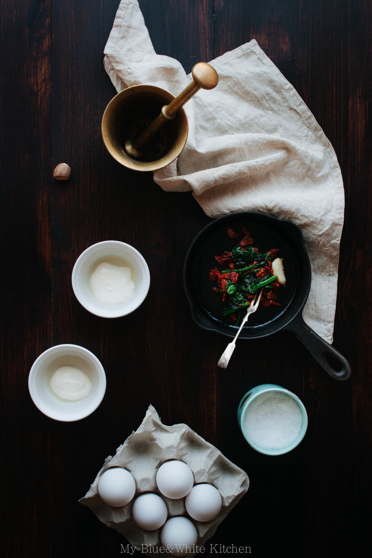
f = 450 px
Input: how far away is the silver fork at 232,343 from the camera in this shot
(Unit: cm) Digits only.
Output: 55.2
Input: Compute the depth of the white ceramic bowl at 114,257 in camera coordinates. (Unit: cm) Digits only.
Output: 57.9
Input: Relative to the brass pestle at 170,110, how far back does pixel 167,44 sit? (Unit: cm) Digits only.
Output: 9.3
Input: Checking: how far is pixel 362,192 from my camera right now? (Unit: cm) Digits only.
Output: 61.9
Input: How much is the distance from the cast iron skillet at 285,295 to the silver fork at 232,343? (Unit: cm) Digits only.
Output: 10.8
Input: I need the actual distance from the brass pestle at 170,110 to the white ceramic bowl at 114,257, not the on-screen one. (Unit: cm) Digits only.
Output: 19.2
